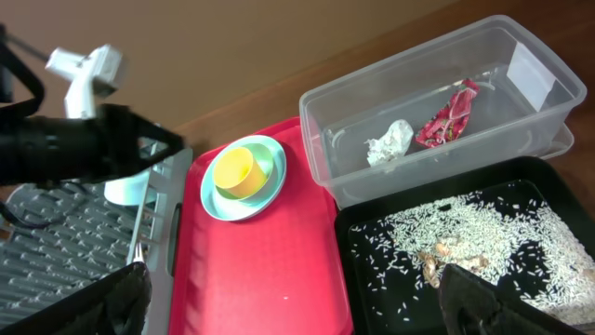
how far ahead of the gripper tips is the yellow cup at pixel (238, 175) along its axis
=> 35.1 cm
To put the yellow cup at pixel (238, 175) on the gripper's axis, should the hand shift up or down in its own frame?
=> Down
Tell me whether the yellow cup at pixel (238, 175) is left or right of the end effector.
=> Left
